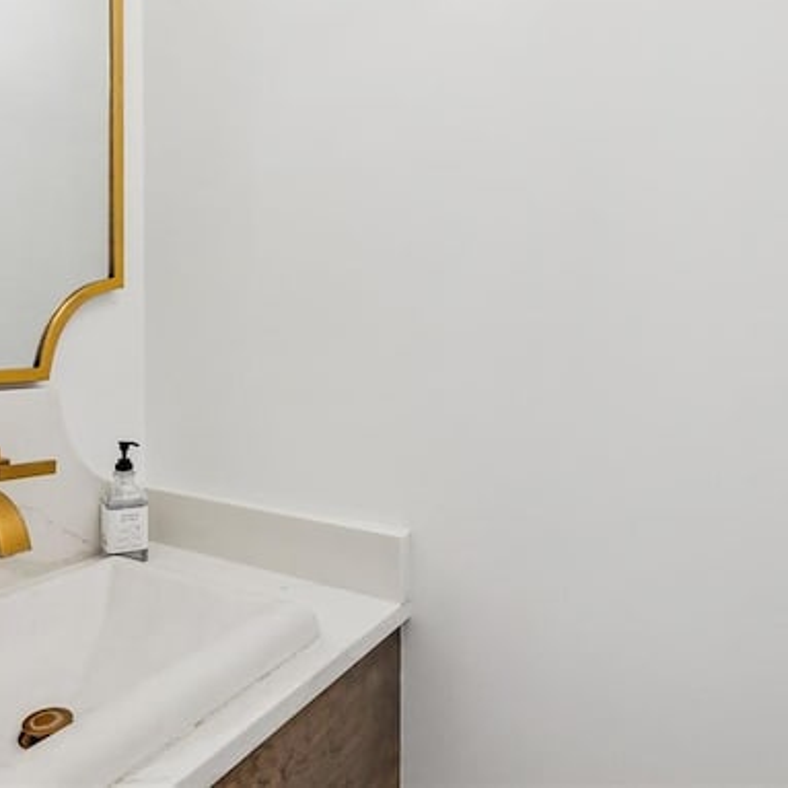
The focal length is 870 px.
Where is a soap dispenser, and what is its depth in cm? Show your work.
Location: (124, 511)
Opposite edges: (124, 441), (126, 556)
Size in the image = √((126 − 124)² + (556 − 441)²) = 115 px
Real size ≈ 16.8 cm
Distance = focal length × real size / size in the image = 870 × 16.8 / 115 = 127.1 cm
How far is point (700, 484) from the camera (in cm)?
97.5
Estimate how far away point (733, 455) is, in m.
0.96
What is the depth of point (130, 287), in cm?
139.1
